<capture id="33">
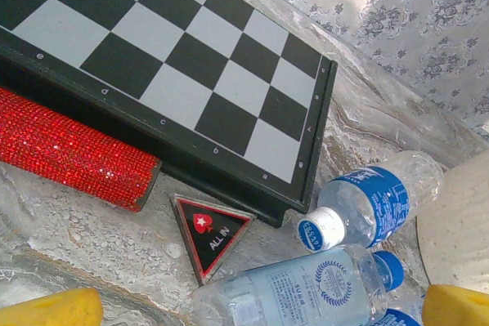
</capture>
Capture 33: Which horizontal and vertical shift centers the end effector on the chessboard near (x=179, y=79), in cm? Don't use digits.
Left: six centimetres, up: four centimetres.
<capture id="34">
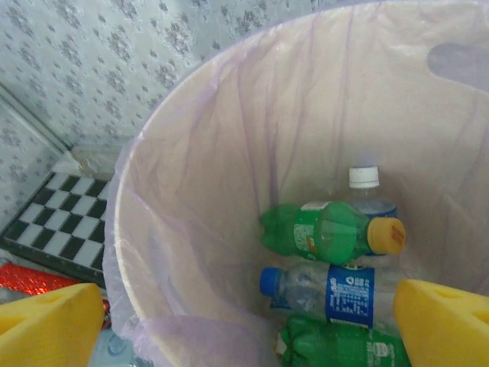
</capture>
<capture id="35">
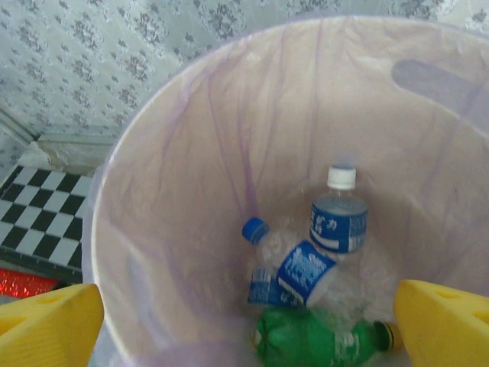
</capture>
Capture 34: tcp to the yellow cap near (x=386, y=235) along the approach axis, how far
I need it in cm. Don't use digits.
Thirteen centimetres.
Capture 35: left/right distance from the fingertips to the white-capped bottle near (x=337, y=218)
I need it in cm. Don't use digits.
Right: ten centimetres.
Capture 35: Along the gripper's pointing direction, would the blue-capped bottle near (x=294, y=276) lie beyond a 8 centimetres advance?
Yes.
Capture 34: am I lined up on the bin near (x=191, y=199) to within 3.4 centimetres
No.
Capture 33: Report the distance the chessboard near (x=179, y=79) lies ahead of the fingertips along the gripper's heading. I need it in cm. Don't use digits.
Seventeen centimetres.
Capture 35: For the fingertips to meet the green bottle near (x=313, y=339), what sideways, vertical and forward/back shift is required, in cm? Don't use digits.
Right: seven centimetres, down: nineteen centimetres, forward: thirteen centimetres.
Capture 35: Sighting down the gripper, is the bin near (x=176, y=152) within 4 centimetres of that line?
No.
